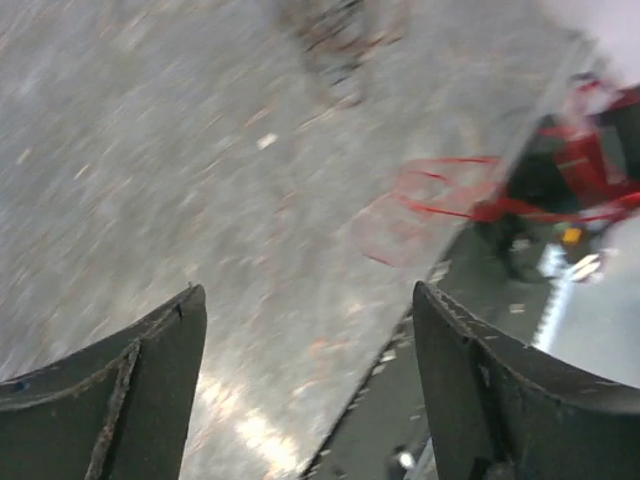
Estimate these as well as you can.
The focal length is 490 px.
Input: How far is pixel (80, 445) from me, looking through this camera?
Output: In this image, the depth of pixel (80, 445) is roughly 7.1 centimeters.
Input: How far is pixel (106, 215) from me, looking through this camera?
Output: In this image, the depth of pixel (106, 215) is roughly 24.3 centimeters.
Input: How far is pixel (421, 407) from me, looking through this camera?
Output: In this image, the depth of pixel (421, 407) is roughly 32.1 centimeters.
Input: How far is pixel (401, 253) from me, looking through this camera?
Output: In this image, the depth of pixel (401, 253) is roughly 34.8 centimeters.
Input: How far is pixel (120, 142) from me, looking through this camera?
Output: In this image, the depth of pixel (120, 142) is roughly 25.6 centimeters.
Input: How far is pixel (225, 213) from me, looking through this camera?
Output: In this image, the depth of pixel (225, 213) is roughly 28.0 centimeters.
